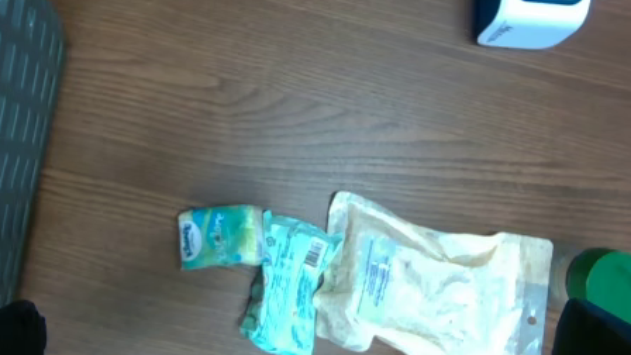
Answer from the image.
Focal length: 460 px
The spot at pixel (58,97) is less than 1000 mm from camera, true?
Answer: yep
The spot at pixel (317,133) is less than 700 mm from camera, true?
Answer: yep
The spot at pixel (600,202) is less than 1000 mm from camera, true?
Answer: yep
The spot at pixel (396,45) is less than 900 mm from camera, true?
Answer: yep
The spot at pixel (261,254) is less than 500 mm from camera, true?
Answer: yep
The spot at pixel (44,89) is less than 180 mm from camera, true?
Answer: nope
